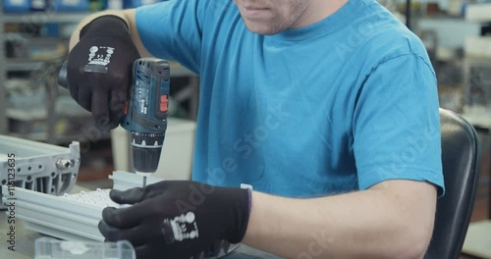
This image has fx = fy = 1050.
### How broad is the black work glove at <102, 70>? A rough figure will do. Answer in a sentence.
The span of the black work glove at <102, 70> from edge to edge is 0.1 meters.

### Estimate the camera's range to the black work glove at <102, 70>. A rough figure will do. Answer in a sentence.
From where the picture was taken, the black work glove at <102, 70> is about 1.7 meters away.

